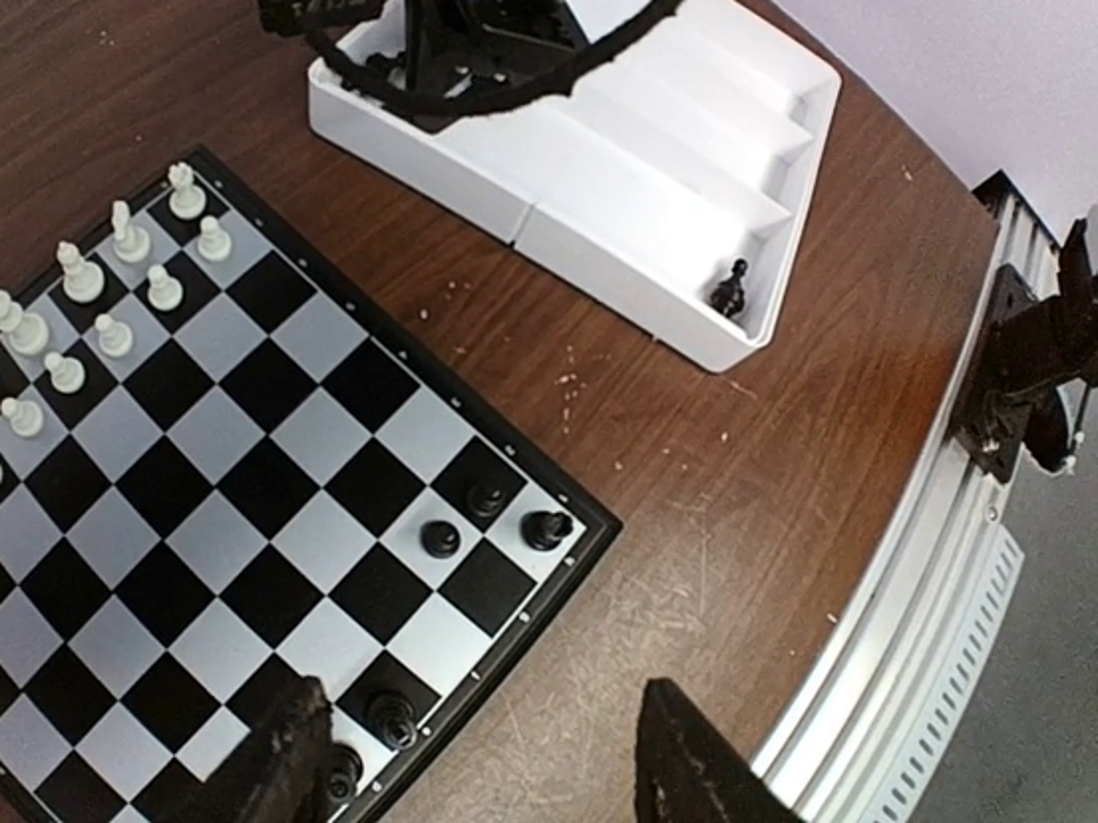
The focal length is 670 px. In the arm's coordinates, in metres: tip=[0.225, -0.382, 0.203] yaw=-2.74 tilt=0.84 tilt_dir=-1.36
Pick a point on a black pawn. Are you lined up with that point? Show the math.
Black pawn: at (544, 529)
Going straight down, the gripper lands at: (392, 661)
Offset right in the picture ≈ 0.058 m
Offset up in the picture ≈ 0.056 m
Picture right, in the arm's axes = (cos(yaw), sin(yaw)) = (cos(-2.74), sin(-2.74)) = (-0.920, -0.391)
Picture up, in the arm's axes = (-sin(yaw), cos(yaw)) = (0.391, -0.920)
Move = offset right × picture right + offset up × picture up = 0.058 × (-0.920, -0.391) + 0.056 × (0.391, -0.920) = (-0.031, -0.074) m
Target = tip + move = (0.225, -0.382) + (-0.031, -0.074) = (0.194, -0.456) m
Distance to move = √((-0.031)² + (-0.074)²) = 0.080 m
Lined up (within 0.02 m)? 0.080 ≥ 0.02, so no
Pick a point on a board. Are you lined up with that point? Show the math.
Board: at (197, 539)
Going straight down, the gripper lands at: (392, 661)
Offset right in the picture ≈ -0.082 m
Offset up in the picture ≈ 0.044 m
Picture right, in the arm's axes = (cos(yaw), sin(yaw)) = (cos(-2.74), sin(-2.74)) = (-0.920, -0.391)
Picture up, in the arm's axes = (-sin(yaw), cos(yaw)) = (0.391, -0.920)
Move = offset right × picture right + offset up × picture up = -0.082 × (-0.920, -0.391) + 0.044 × (0.391, -0.920) = (0.093, -0.008) m
Target = tip + move = (0.225, -0.382) + (0.093, -0.008) = (0.318, -0.390) m
Distance to move = √(0.093² + (-0.008)²) = 0.093 m
Lined up (within 0.02 m)? 0.093 ≥ 0.02, so no
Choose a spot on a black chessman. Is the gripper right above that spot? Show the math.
Black chessman: at (392, 718)
Going straight down, the gripper lands at: (392, 661)
Offset right in the picture ≈ 0.000 m
Offset up in the picture ≈ -0.023 m
Picture right, in the arm's axes = (cos(yaw), sin(yaw)) = (cos(-2.74), sin(-2.74)) = (-0.920, -0.391)
Picture up, in the arm's axes = (-sin(yaw), cos(yaw)) = (0.391, -0.920)
Move = offset right × picture right + offset up × picture up = 0.000 × (-0.920, -0.391) + (-0.023) × (0.391, -0.920) = (-0.009, 0.021) m
Target = tip + move = (0.225, -0.382) + (-0.009, 0.021) = (0.216, -0.361) m
Distance to move = √((-0.009)² + 0.021²) = 0.023 m
Lined up (within 0.02 m)? 0.023 ≥ 0.02, so no
